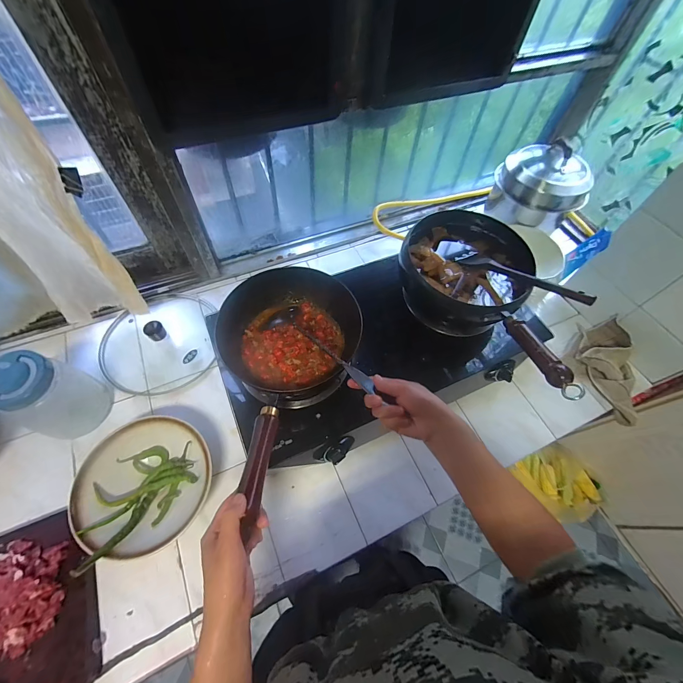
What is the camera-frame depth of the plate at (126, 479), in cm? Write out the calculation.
Opposite edges: (70, 489), (210, 489)
Real size across the line of sight ≈ 24.3 cm
Size in the image = 210 - 70 = 140 px
Focal length ≈ 320 px
Depth = focal length × real size / size in the image = 320 × 24.3 / 140 = 55.5 cm
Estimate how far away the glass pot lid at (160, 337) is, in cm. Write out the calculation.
Opposite edges: (96, 358), (215, 358)
Real size across the line of sight ≈ 26.3 cm
Size in the image = 215 - 96 = 119 px
Depth = focal length × real size / size in the image = 320 × 26.3 / 119 = 70.7 cm
